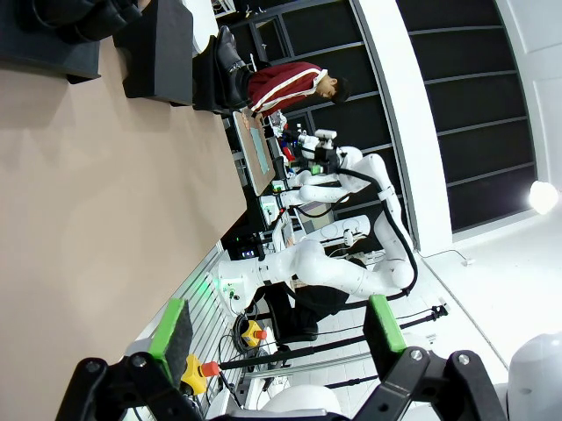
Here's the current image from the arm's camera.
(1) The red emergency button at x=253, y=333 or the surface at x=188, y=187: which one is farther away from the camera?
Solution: The farther one is the red emergency button at x=253, y=333.
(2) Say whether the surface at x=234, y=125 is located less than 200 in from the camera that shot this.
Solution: yes
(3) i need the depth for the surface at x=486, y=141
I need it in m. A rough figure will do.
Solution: I'd say 3.86 m.
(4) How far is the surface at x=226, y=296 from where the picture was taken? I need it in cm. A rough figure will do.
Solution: I'd say 109 cm.
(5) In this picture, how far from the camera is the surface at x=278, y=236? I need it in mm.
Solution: About 2483 mm.
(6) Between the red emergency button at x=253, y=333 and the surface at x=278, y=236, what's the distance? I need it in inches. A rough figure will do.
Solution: Somewhere around 53 in.
